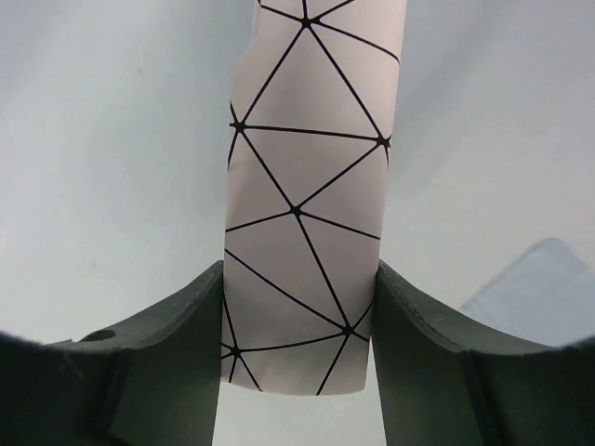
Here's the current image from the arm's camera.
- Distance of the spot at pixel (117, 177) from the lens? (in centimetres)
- About 22.8 cm from the camera.
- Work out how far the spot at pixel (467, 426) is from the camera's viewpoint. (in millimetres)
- Estimated at 62 mm.
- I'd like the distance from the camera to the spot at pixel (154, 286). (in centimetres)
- Looks like 23.4 cm.
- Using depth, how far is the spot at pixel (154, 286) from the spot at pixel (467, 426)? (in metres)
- The distance is about 0.211 m.
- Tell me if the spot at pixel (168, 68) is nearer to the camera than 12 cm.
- No
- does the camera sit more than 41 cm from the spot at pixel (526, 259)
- No
